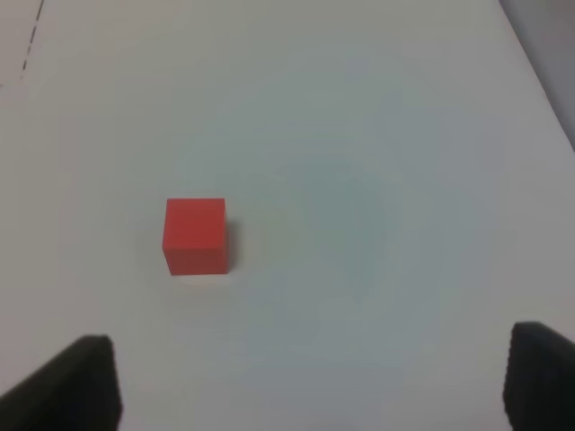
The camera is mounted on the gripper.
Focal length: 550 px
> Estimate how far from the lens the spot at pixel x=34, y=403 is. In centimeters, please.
Roughly 8.8 cm from the viewpoint.
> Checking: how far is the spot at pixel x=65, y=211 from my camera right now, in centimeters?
I'd estimate 42.2 cm.
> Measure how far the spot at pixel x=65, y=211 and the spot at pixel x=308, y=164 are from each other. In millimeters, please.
Estimated: 197 mm.
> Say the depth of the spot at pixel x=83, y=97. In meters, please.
Roughly 0.495 m.
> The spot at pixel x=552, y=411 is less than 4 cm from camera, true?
no
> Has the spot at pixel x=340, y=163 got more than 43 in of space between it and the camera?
no
